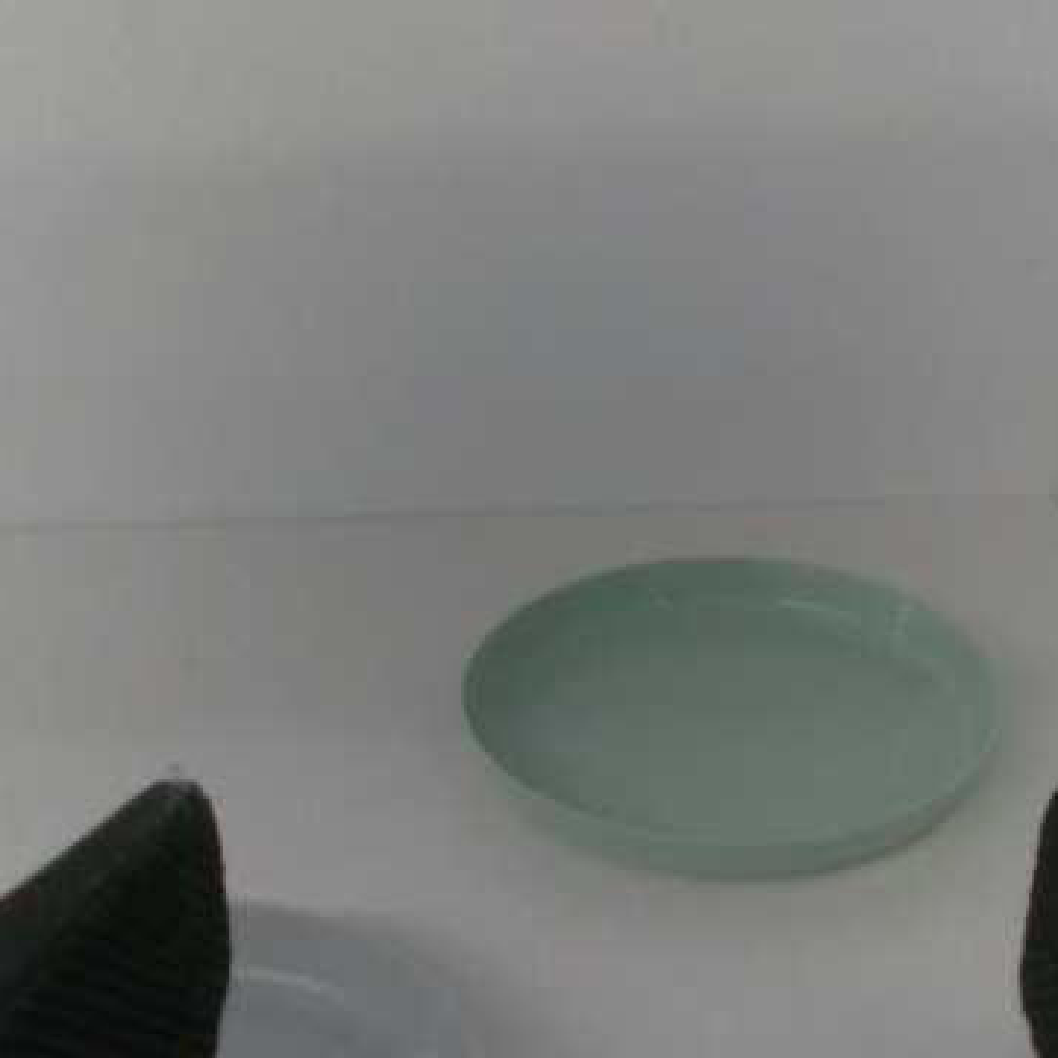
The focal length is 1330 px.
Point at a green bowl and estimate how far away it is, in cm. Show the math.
Position in the image: (733, 706)
Edge pixels: (465, 706), (996, 729)
Size in pixels = √((996 − 465)² + (729 − 706)²) = 531 px
Actual size ≈ 18.5 cm
Distance from the camera = focal length × actual size / size in pixels = 1330 × 18.5 / 531 = 46.3 cm
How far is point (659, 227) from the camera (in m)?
0.590
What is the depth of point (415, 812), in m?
0.439
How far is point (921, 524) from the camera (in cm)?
63.4
